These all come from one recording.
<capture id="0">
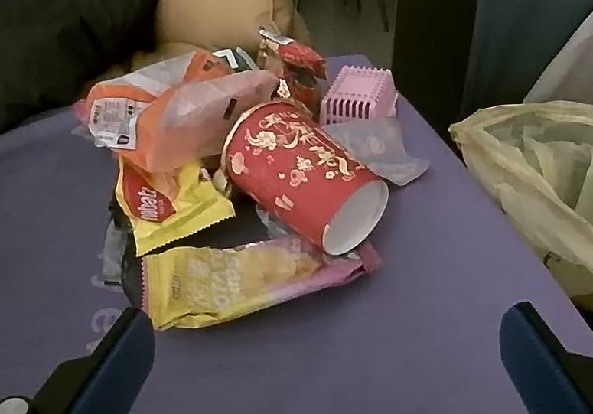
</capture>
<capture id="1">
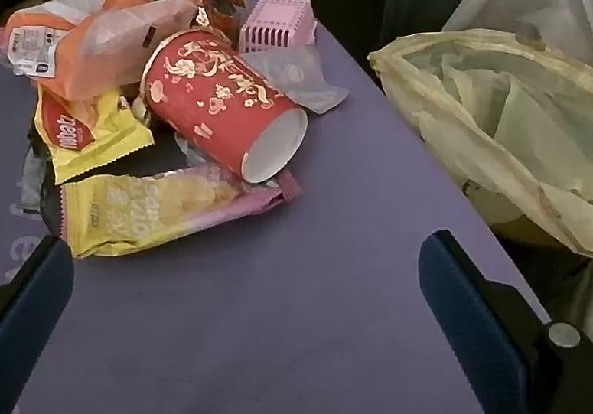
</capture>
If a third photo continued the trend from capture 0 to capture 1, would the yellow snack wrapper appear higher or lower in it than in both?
Higher.
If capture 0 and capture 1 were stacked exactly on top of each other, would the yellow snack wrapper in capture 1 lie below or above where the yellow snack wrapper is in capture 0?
Above.
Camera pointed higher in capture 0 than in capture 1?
Yes.
